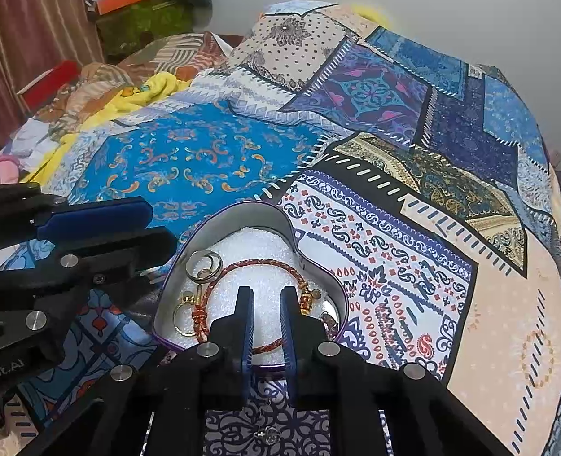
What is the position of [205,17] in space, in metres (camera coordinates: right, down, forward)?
(-0.433, -1.288, 1.290)

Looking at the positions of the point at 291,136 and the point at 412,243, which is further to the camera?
the point at 291,136

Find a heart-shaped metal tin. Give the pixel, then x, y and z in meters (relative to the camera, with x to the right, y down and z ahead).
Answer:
[271, 223], at (-0.006, -0.003, 0.169)

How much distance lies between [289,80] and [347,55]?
143mm

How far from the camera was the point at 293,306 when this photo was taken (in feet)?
0.342

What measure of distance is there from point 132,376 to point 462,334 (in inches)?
7.88

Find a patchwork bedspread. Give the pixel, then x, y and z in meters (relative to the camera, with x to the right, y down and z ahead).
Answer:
(204, 155), at (-0.069, -0.066, 0.240)

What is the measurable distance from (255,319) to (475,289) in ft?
0.569

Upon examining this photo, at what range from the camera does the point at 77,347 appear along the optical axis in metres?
0.130

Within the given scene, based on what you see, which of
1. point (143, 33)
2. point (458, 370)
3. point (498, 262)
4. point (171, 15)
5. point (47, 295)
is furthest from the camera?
point (171, 15)

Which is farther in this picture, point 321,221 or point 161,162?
point 161,162

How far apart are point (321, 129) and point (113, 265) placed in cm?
27.6

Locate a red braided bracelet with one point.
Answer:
[262, 265]

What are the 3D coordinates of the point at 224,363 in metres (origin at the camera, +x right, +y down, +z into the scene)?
(-0.016, 0.040, 0.074)

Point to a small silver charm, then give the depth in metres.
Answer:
[268,434], 0.117 metres

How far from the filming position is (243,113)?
14.41 inches

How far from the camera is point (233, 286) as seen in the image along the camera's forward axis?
150 mm

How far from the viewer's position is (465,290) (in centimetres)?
17.6

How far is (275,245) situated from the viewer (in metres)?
0.167

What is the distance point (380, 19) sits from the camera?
3.110ft

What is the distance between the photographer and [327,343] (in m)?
0.081
